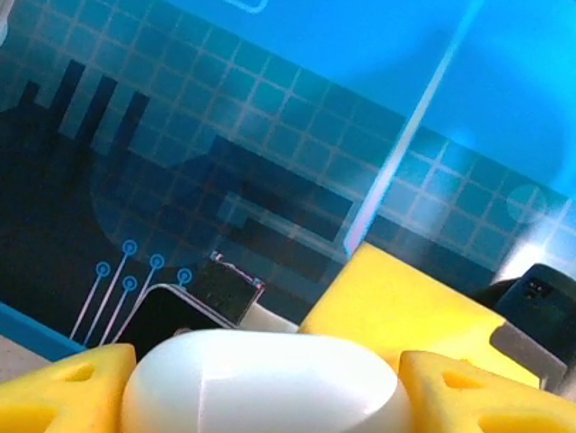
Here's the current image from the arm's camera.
1. Please tell me the depth of the white charging case located at [261, 408] as seen from the camera. Roughly is fine.
7 centimeters
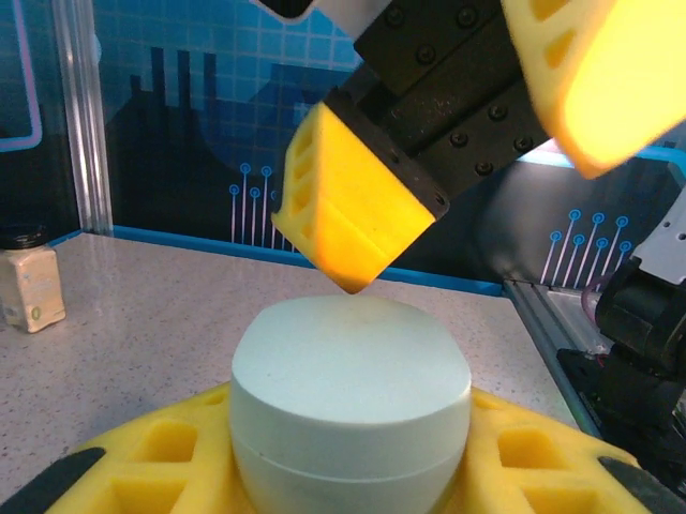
2. Please tell me the depth of the point at [579, 197] as seen from the camera. Roughly is fine.
64 centimeters
